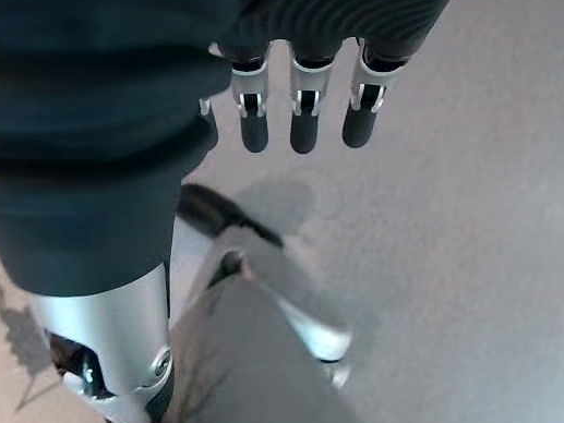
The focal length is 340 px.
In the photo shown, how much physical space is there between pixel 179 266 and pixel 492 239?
517mm

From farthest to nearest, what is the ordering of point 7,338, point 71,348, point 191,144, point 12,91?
1. point 7,338
2. point 71,348
3. point 191,144
4. point 12,91

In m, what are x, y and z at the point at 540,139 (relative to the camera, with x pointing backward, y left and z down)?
(-0.587, -0.423, -0.119)

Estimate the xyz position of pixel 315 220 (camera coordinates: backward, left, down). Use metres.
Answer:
(-0.578, -0.056, 0.016)

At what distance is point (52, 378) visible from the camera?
1.834 ft

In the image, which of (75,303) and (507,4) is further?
(507,4)

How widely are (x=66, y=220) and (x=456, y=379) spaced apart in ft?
2.127

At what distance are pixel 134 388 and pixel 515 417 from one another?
2.180ft

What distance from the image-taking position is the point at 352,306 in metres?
0.569

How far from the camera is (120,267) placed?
0.280 ft

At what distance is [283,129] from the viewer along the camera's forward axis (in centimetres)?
58.6

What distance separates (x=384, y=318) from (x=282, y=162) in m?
0.308

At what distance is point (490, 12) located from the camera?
600 millimetres

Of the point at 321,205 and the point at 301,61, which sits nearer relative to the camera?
the point at 301,61

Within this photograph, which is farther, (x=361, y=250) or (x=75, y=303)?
(x=361, y=250)

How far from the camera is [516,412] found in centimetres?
55.7

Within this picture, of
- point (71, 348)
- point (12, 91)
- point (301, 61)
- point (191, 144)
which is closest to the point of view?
point (12, 91)

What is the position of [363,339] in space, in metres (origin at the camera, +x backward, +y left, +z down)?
(-0.566, -0.133, 0.210)

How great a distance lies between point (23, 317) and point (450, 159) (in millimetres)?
756

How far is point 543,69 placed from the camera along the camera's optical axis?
0.595m

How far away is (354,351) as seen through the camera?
0.564 metres

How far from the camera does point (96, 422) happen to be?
562 millimetres

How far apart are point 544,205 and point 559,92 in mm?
191
